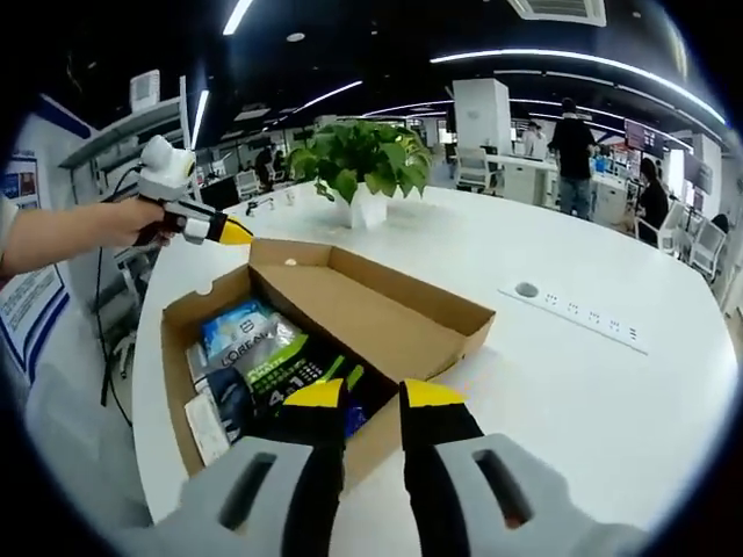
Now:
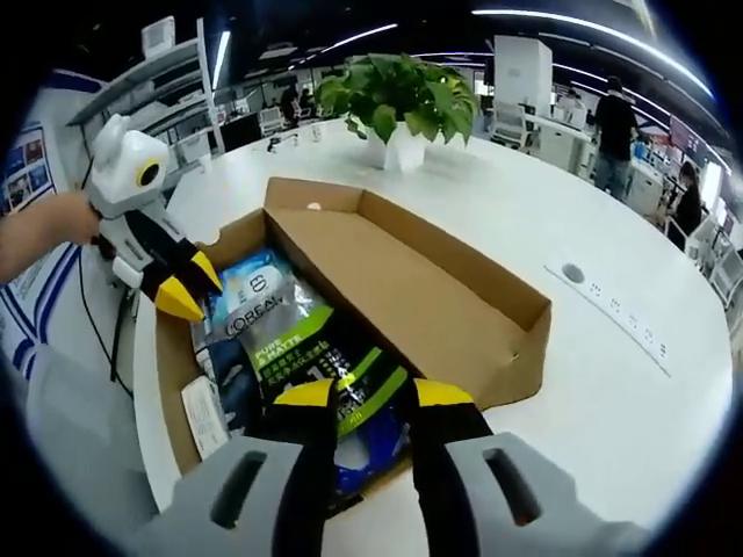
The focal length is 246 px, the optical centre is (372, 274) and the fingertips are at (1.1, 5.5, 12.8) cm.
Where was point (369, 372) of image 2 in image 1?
[336, 374]
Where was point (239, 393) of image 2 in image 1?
[235, 405]
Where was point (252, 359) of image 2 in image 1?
[245, 377]
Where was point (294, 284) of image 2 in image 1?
[277, 323]
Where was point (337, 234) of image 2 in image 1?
[311, 284]
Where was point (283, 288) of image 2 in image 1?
[268, 326]
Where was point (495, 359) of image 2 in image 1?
[444, 362]
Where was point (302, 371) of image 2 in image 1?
[286, 381]
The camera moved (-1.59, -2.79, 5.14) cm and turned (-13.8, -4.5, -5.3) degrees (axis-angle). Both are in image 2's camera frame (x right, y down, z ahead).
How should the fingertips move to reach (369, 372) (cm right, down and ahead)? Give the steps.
In image 1: (336, 374)
Lens distortion: small
Without the rotation = (336, 374) rotated by (13.8, 4.5, 5.3) degrees = (351, 307)
Parallax in y = 307 - 372 = -65 px
Pixels from centre = 307 - 274 = 33 px
Depth = (focal length · move down - pixels from centre · move ahead) / parallax = (246 · (-2.79) - 33 · 5.14) / (-65) = (-686.34 - 169.62) / (-65) = -855.96 / (-65) = 13.2 cm
Right of the camera ≈ -0.2 cm
Down from the camera ≈ 5.6 cm
Offset = (right, down, depth) - fingertips = (-0.2, 5.6, 13.2) - (1.1, 5.5, 12.8) = (-1.3, 0.1, 0.4) cm
Between the fingers? yes
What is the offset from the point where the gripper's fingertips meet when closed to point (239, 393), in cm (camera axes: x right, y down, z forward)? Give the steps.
In image 1: (235, 405)
Lens distortion: large, but it has little effect on this depth
Without the rotation = (235, 405) rotated by (13.8, 4.5, 5.3) degrees = (262, 323)
Parallax in y = 323 - 393 = -70 px
Pixels from centre = 323 - 274 = 49 px
Depth = (focal length · move down - pixels from centre · move ahead) / parallax = (246 · (-2.79) - 49 · 5.14) / (-70) = (-686.34 - 251.86) / (-70) = -938.2 / (-70) = 13.4 cm
Right of the camera ≈ -9.0 cm
Down from the camera ≈ 8.1 cm
Offset = (right, down, depth) - fingertips = (-9.0, 8.1, 13.4) - (1.1, 5.5, 12.8) = (-10.1, 2.6, 0.6) cm
Between the fingers? no
